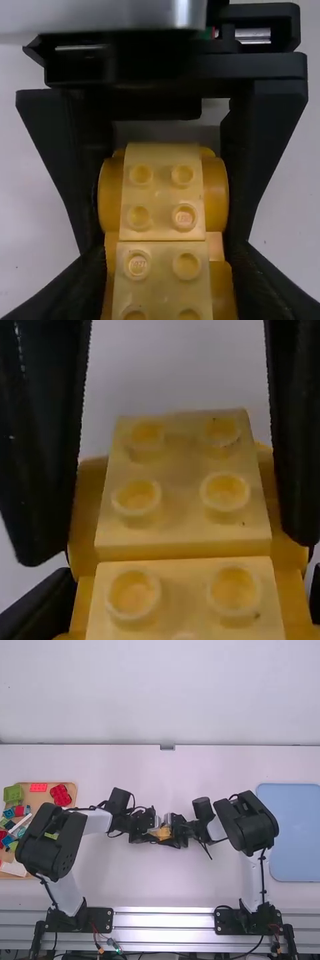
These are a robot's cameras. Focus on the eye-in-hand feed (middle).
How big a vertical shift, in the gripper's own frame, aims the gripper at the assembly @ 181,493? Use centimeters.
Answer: 3.4 up
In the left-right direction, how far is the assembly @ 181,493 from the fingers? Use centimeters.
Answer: 0.2 to the left
